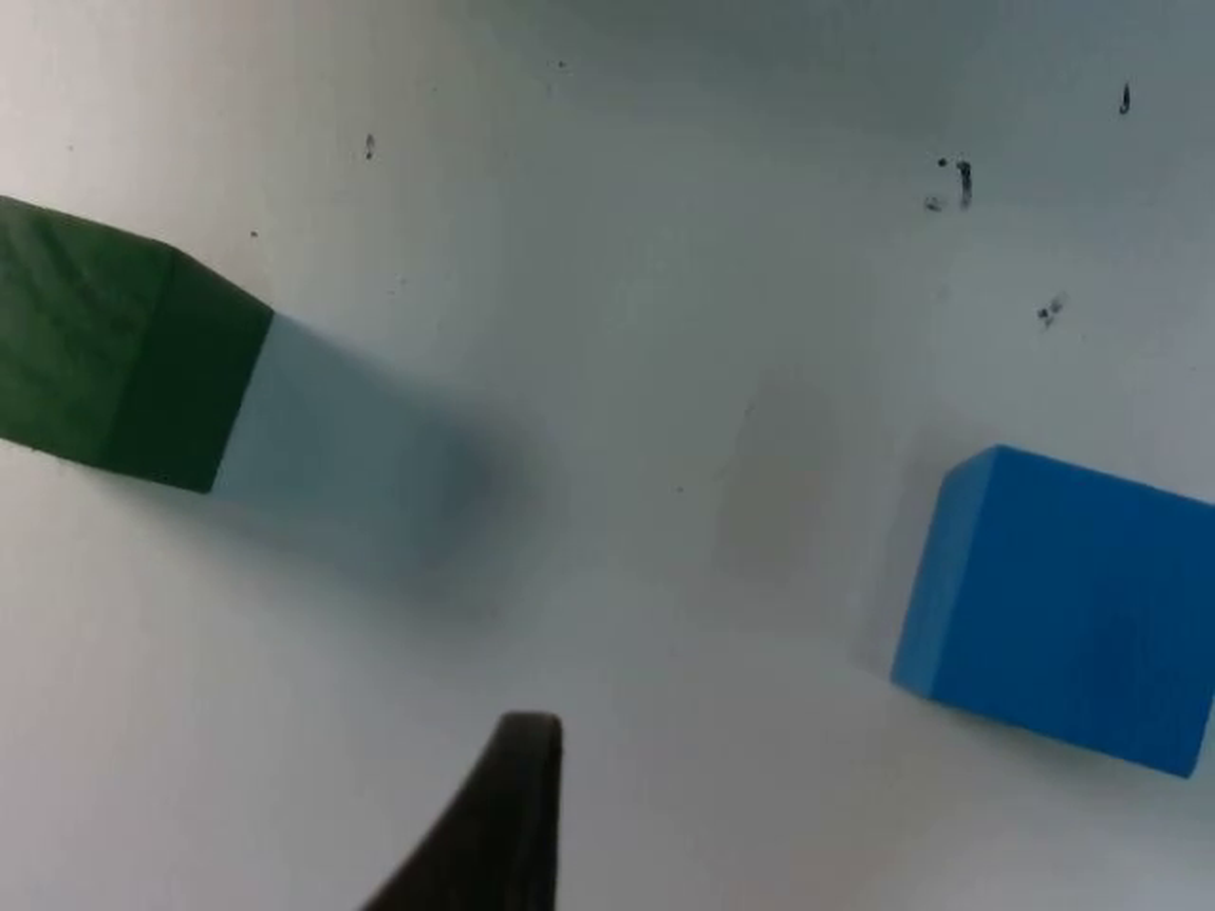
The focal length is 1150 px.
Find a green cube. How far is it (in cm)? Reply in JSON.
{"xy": [112, 363], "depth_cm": 24.3}
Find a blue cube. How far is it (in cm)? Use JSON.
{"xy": [1064, 604], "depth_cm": 21.9}
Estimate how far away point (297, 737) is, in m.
0.281
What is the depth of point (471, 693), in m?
0.277
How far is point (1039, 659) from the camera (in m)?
0.218
